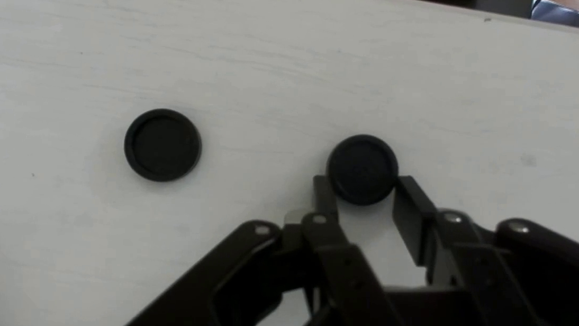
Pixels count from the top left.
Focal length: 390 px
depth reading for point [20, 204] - 17 centimeters
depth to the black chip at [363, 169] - 16 centimeters
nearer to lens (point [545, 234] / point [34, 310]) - point [545, 234]
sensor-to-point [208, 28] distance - 17 centimeters
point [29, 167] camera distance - 17 centimeters
